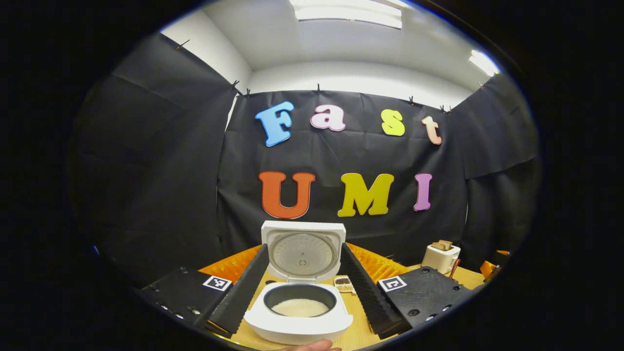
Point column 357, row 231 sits 33 in from the camera.
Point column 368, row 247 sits 32 in from the camera.
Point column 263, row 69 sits 54 in from the camera.
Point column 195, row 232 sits 24 in from the camera.
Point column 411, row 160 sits 33 in from the camera.
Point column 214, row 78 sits 26 in from the camera.
